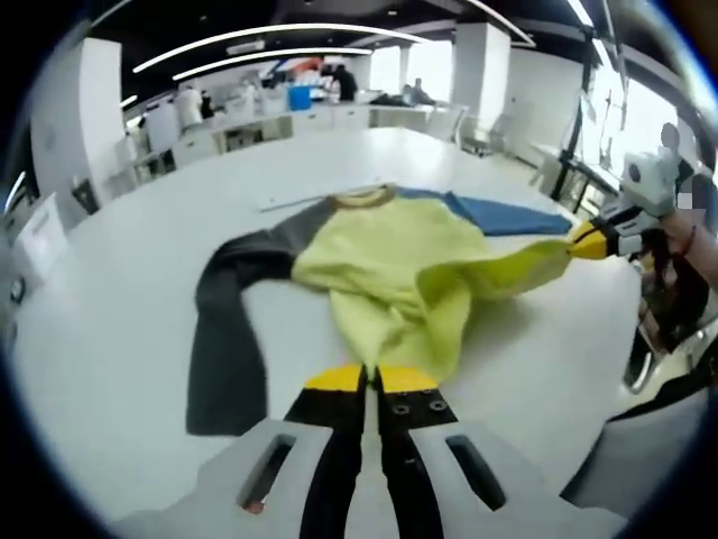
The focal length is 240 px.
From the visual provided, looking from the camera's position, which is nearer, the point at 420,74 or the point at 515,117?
the point at 515,117

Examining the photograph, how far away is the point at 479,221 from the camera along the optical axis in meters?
0.385

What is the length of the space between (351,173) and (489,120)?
4.186 m

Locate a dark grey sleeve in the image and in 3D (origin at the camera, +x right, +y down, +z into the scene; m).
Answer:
[223, 338], at (-0.147, 0.076, 0.205)

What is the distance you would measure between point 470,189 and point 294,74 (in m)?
5.917

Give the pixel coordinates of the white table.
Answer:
(136,282)

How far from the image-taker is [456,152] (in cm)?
76.0

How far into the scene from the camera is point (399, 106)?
225.5 cm

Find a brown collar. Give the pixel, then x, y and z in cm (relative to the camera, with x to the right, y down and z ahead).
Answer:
[361,198], at (-1.0, -12.1, 42.7)

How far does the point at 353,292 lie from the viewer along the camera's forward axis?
25.8 centimetres

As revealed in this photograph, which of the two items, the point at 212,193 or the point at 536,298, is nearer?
the point at 536,298

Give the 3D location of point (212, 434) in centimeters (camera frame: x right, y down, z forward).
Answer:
(-13.4, 14.7, 13.4)

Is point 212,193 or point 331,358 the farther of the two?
point 212,193

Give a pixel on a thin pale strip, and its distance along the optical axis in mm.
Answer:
(303, 200), 428 mm

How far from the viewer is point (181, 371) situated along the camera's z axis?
173 mm

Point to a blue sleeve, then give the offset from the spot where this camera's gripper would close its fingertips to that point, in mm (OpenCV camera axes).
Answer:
(505, 215), offset (284, -151, 297)

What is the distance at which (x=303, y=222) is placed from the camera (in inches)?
14.30

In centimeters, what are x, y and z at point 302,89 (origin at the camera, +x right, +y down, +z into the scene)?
(-62.9, -169.6, 179.7)

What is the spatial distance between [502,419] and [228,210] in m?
0.529

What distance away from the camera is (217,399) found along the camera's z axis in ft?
0.522

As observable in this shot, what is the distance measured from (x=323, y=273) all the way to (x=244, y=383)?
0.150 m

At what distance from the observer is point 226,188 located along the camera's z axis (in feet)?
1.608
